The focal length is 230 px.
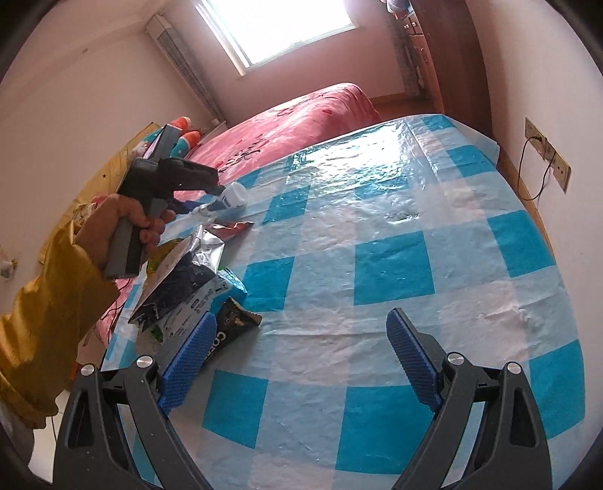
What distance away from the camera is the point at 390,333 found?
4.14 inches

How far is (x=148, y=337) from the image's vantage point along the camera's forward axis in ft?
0.68

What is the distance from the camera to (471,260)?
130 mm

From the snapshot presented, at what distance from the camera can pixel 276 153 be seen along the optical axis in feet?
2.19

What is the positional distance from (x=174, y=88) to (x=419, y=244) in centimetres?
330.8

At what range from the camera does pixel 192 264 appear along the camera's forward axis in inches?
6.66

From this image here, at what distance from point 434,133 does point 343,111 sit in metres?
0.83

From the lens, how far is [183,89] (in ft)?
7.20

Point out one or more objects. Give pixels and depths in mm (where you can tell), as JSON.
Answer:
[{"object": "yellow sleeve", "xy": [42, 324]}, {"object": "black snack bag", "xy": [234, 324], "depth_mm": 176}]

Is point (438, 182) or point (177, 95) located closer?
point (438, 182)

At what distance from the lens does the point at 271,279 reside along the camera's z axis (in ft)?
0.69

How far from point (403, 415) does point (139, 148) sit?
2223mm

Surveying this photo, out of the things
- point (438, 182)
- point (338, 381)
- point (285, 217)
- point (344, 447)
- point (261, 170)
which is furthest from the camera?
point (261, 170)

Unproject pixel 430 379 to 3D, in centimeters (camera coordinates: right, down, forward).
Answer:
(4.5, 4.6, 6.4)

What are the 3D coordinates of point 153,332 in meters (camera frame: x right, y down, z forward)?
(-0.160, 0.088, 0.198)

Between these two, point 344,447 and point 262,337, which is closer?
point 344,447

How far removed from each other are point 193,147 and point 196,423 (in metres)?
2.33

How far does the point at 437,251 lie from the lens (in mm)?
149
